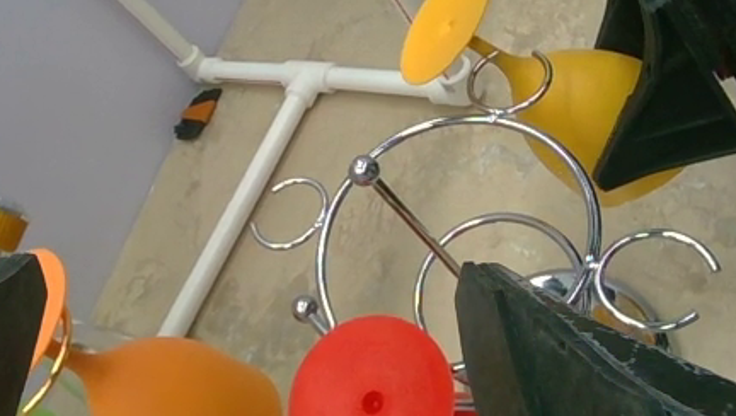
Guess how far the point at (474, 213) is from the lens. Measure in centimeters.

65 cm

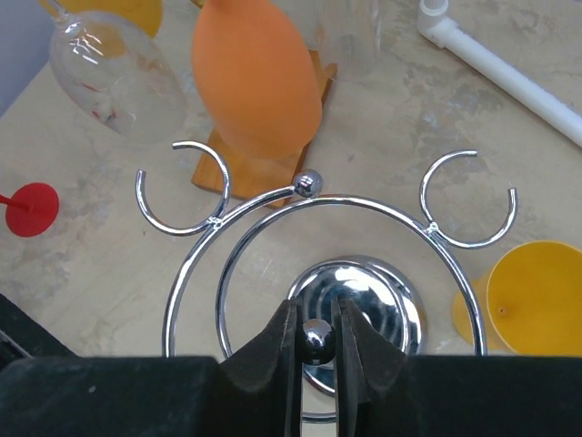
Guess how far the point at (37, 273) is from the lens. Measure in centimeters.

52 cm

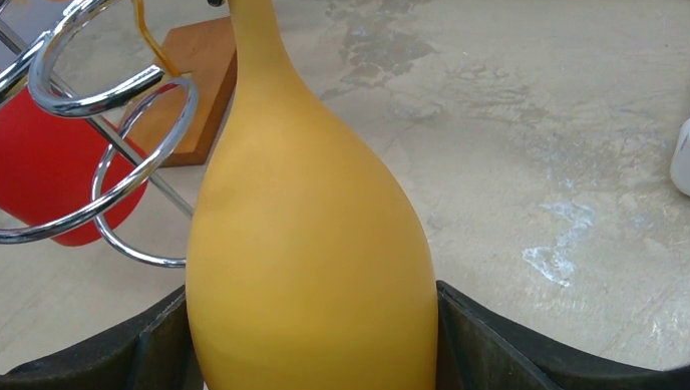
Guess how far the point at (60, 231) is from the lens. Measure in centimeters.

16 cm

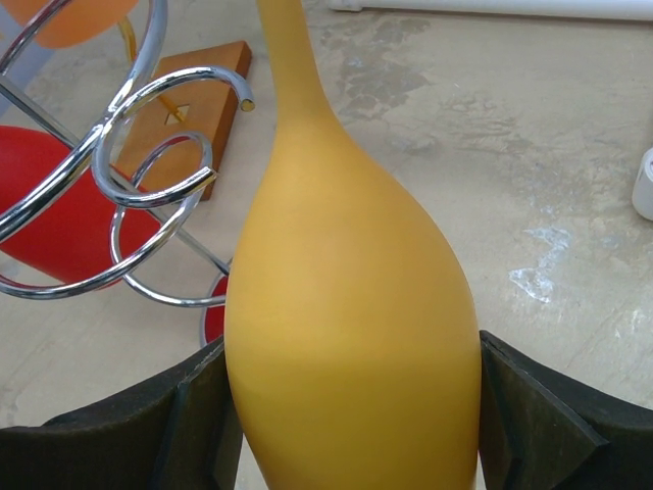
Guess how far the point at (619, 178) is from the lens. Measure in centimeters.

31 cm

